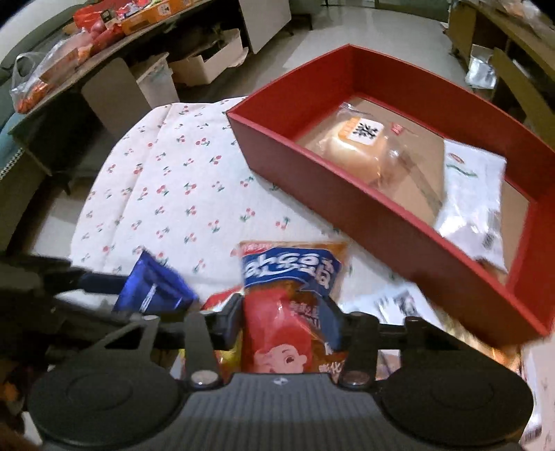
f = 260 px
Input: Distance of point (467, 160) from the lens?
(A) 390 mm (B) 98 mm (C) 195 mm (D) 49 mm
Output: C
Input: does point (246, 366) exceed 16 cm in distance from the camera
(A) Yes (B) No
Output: B
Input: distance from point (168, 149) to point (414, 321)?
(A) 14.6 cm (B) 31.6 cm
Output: B
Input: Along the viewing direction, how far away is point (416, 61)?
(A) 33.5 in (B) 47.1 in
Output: A
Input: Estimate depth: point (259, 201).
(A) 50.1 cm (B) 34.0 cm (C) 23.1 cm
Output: C
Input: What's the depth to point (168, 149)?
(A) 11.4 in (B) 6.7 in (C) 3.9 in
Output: A
